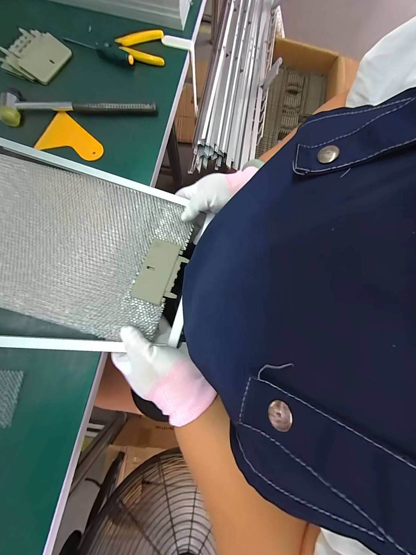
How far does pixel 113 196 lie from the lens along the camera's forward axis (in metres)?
0.311

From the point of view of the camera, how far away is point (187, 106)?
110.1cm

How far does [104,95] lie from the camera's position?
17.06 inches

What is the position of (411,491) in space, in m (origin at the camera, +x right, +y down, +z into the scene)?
(0.078, 0.081, 0.084)

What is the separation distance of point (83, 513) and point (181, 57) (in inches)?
43.07

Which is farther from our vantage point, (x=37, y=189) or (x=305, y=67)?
(x=305, y=67)

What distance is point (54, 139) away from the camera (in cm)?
35.3

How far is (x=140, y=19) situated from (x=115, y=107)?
0.802ft

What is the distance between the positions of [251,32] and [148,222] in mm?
776

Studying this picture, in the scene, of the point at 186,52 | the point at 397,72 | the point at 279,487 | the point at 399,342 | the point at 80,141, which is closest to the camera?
the point at 399,342

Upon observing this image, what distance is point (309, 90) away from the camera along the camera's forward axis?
735 mm

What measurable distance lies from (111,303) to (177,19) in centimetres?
56.2

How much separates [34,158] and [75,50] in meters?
0.256

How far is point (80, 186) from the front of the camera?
12.47 inches

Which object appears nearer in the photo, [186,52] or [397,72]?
[397,72]

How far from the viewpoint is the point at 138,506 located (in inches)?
22.61

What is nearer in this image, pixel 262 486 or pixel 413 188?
pixel 413 188

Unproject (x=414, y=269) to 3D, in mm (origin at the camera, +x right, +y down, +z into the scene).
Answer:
(98, -5, 94)

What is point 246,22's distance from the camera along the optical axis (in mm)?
588

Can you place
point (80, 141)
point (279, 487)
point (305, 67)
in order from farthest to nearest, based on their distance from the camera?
point (305, 67)
point (80, 141)
point (279, 487)

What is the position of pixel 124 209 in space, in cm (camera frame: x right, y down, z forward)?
(-11.9, -10.2, 31.1)

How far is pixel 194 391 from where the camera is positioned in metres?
0.235

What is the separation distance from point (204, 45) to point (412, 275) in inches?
77.32
